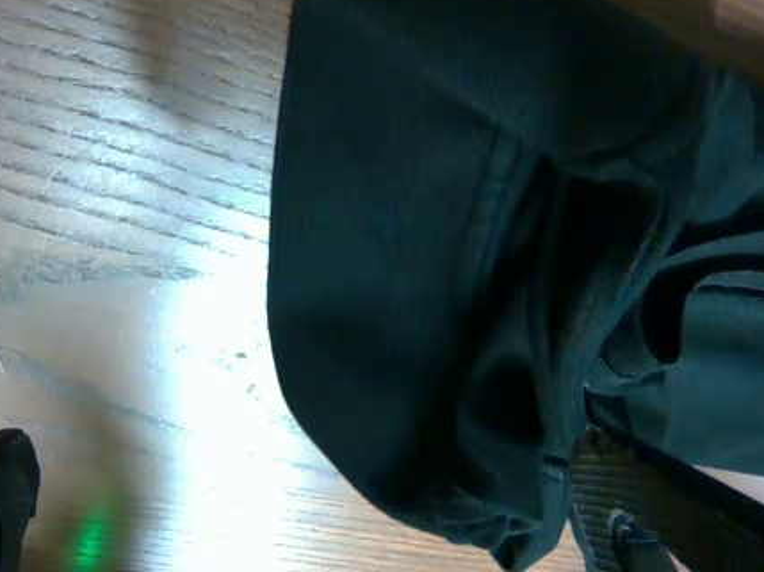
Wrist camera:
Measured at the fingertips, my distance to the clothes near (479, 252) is 4.0 inches.
